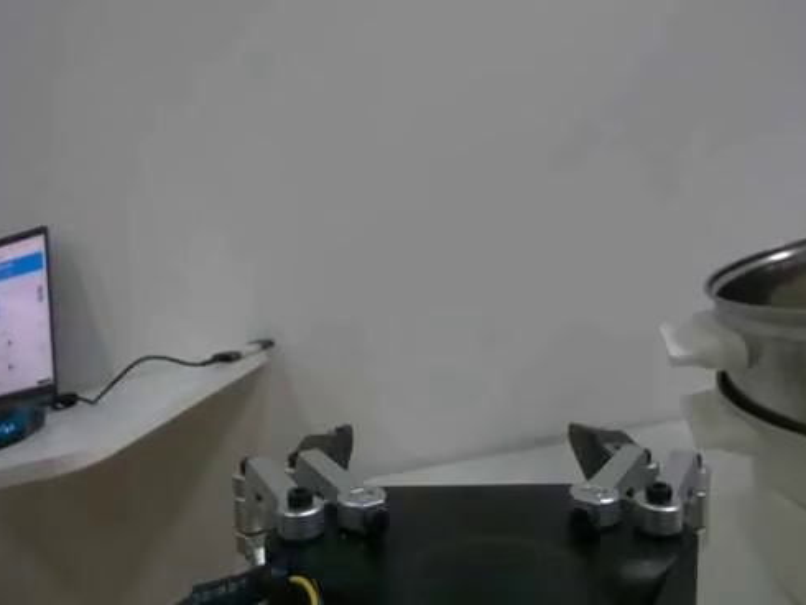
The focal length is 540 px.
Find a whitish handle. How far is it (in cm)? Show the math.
Pixel: (704, 346)
Edge pixels: (665, 341), (744, 341)
Span in the image = 744 − 665 = 79 px
True span ≈ 5.1 cm
Distance = focal length × true span / span in the image = 540 × 5.1 / 79 = 34.9 cm
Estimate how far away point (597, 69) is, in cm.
63.1
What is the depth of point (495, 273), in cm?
68.9
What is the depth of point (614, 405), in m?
0.70
